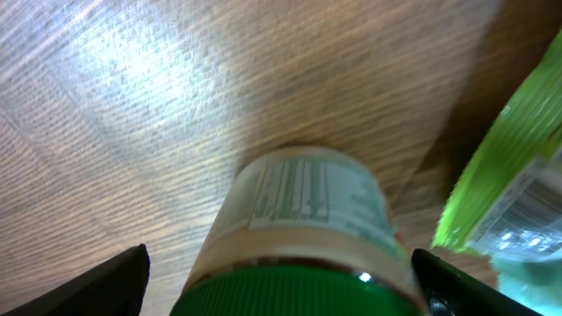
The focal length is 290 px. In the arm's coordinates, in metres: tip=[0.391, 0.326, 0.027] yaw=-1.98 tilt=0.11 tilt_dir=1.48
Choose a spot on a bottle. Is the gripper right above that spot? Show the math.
Bottle: at (303, 211)
Going straight down, the gripper lands at: (287, 198)
Gap right in the picture ~ 0.008 m
Gap up in the picture ~ 0.025 m, after correcting for the viewing angle (in raw pixels, the point is below the landing spot)
Picture right, in the arm's axes = (cos(yaw), sin(yaw)) = (cos(-1.98), sin(-1.98)) = (-0.398, -0.917)
Picture up, in the arm's axes = (-sin(yaw), cos(yaw)) = (0.917, -0.398)
Move = gap right * picture right + gap up * picture up = 0.008 * (-0.398, -0.917) + 0.025 * (0.917, -0.398) = (0.020, -0.017) m
New position = tip + move = (0.391, 0.326) + (0.020, -0.017) = (0.411, 0.309) m
Distance to move = sqrt(0.020**2 + (-0.017)**2) = 0.026 m
Lined up (within 0.02 m)? 0.026 >= 0.02, so no
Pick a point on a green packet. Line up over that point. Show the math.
Green packet: at (500, 167)
Going straight down, the gripper lands at: (287, 198)
Gap right in the picture ~ 0.071 m
Gap up in the picture ~ 0.031 m
Picture right, in the arm's axes = (cos(yaw), sin(yaw)) = (cos(-1.98), sin(-1.98)) = (-0.398, -0.917)
Picture up, in the arm's axes = (-sin(yaw), cos(yaw)) = (0.917, -0.398)
Move = gap right * picture right + gap up * picture up = 0.071 * (-0.398, -0.917) + 0.031 * (0.917, -0.398) = (0.000, -0.077) m
New position = tip + move = (0.391, 0.326) + (0.000, -0.077) = (0.391, 0.249) m
Distance to move = sqrt(0.000**2 + (-0.077)**2) = 0.077 m
Lined up to begin with (within 0.02 m)? 0.077 >= 0.02, so no
